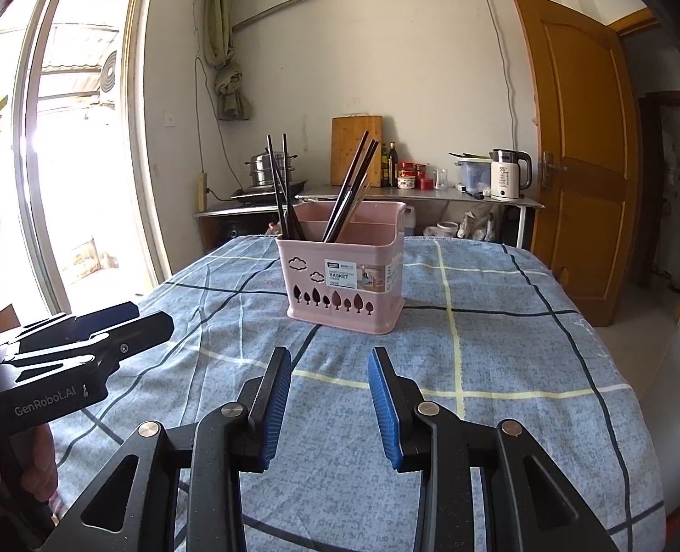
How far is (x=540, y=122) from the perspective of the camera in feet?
3.134

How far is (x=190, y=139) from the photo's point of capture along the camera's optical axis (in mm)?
1310

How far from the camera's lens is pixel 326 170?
1.685 meters

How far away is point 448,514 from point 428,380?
224mm

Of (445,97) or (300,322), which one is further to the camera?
(445,97)

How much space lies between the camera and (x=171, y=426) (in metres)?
0.198

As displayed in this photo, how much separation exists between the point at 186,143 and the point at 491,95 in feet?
5.845

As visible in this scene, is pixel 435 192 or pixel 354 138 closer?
pixel 435 192

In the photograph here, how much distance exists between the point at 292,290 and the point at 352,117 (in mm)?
1481

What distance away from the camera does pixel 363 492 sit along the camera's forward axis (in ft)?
0.496

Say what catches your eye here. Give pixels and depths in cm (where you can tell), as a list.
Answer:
- bright window (54,161)
- pink utensil basket (345,280): 32.0 cm
- kettle (508,175): 103.1 cm

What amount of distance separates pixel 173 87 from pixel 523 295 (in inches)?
69.20

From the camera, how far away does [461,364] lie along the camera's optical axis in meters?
0.261

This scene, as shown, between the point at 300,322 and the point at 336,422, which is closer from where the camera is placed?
the point at 336,422

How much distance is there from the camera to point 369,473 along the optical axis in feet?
0.544

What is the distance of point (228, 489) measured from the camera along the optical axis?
0.046m

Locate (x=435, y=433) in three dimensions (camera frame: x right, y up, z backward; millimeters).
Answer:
(26, -43, -65)

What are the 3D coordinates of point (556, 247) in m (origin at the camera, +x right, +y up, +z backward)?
(1.147, 0.160, -1.169)
